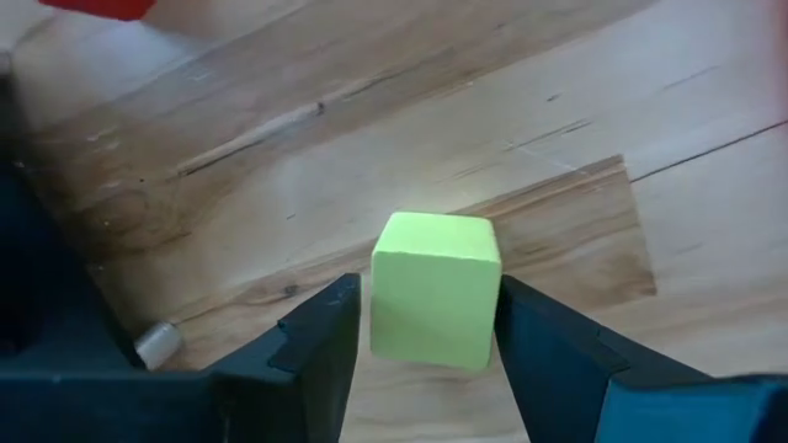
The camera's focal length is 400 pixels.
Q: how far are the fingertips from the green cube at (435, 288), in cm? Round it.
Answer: Distance is 2 centimetres.
